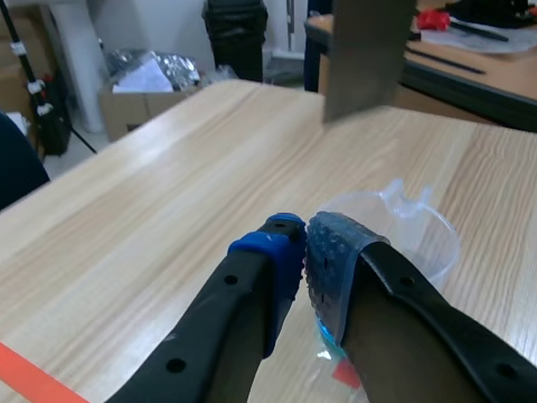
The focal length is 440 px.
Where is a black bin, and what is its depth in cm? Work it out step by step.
Pixel: (233, 11)
Edges: (206, 27), (265, 27)
Apparent span = 265 - 206 = 59 px
True span: about 29.0 cm
Distance from the camera = focal length * true span / apparent span = 440 * 29.0 / 59 = 216.3 cm
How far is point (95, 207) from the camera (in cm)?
45.9
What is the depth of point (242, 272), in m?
0.075
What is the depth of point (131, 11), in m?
2.231
